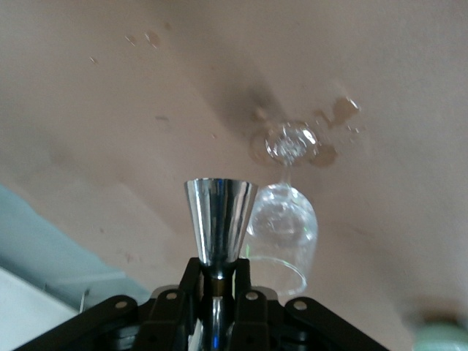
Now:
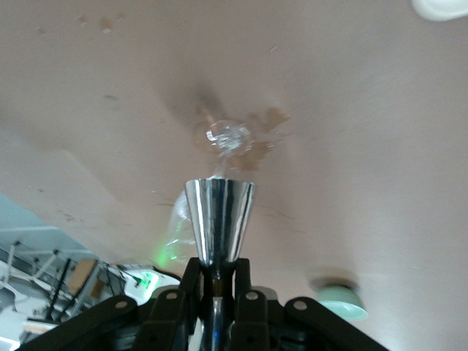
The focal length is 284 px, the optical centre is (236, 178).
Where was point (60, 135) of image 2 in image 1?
[116, 168]
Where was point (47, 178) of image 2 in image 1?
[107, 216]
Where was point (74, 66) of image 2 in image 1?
[125, 91]
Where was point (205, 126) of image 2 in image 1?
[262, 134]
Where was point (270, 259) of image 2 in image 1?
[349, 289]
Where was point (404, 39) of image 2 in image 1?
out of view
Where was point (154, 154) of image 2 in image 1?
[209, 176]
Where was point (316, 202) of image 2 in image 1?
[403, 211]
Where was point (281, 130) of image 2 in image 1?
[352, 125]
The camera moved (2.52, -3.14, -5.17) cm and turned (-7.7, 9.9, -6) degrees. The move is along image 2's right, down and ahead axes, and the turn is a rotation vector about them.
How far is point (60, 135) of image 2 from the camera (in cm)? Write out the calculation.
In image 1: (116, 168)
Lens distortion: small
With the camera's turn undone = (116, 168) rotated by (7.7, -9.9, 6) degrees = (54, 110)
Disparity in y = 110 - 135 = -25 px
Pixels from centre = 110 - 178 = -68 px
Depth = (focal length × move down - pixels from centre × move ahead) / disparity = (284 × (-3.14) - (-68) × (-5.17)) / (-25) = (-891.76 - 351.56) / (-25) = -1243.32 / (-25) = 49.7 cm
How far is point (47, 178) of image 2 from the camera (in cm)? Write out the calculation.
In image 1: (107, 216)
Lens distortion: small
With the camera's turn undone = (107, 216) rotated by (7.7, -9.9, 6) degrees = (41, 162)
Disparity in y = 162 - 178 = -16 px
Pixels from centre = 162 - 178 = -16 px
Depth = (focal length × move down - pixels from centre × move ahead) / disparity = (284 × (-3.14) - (-16) × (-5.17)) / (-16) = (-891.76 - 82.72) / (-16) = -974.48 / (-16) = 60.9 cm
